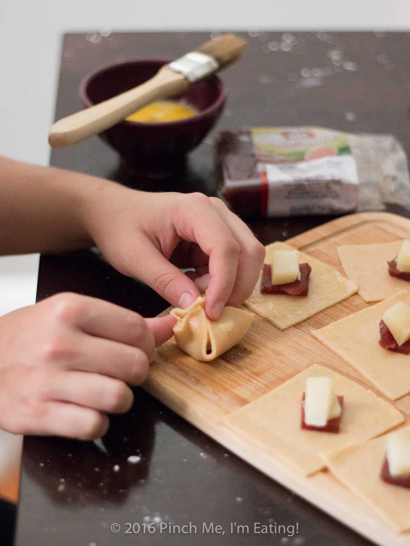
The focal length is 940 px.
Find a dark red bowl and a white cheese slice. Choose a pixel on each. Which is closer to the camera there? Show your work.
Dark red bowl: pixel (153, 133), depth ≈ 70.0 cm
White cheese slice: pixel (318, 401), depth ≈ 52.5 cm
Compare the depths: 52.5 < 70.0
Closer to the camera: white cheese slice
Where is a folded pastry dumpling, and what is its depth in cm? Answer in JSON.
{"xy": [209, 331], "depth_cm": 56.8}
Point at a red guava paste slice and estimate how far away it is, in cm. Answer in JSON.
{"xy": [288, 286], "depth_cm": 62.4}
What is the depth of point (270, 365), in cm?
57.6
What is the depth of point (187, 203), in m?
0.602
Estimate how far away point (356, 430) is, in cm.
52.9
